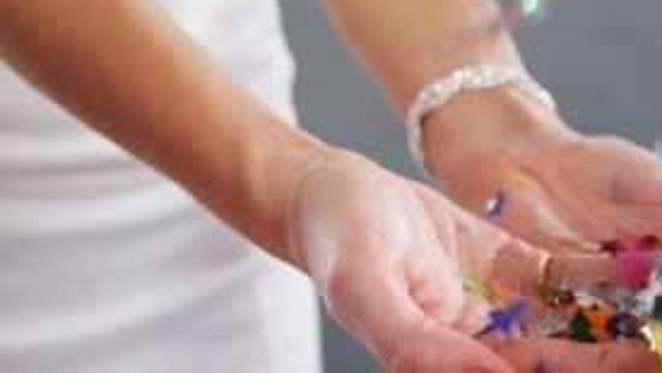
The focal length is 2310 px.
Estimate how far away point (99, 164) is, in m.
0.923
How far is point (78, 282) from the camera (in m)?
0.928
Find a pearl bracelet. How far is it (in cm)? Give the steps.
Pixel: (463, 85)
Edges: (405, 126), (525, 73)
Size in pixels = √((525 - 405)² + (126 - 73)²) = 131 px
True size ≈ 5.2 cm
Depth = focal length × true size / size in pixels = 2310 × 5.2 / 131 = 91.7 cm
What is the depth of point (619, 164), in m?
0.864
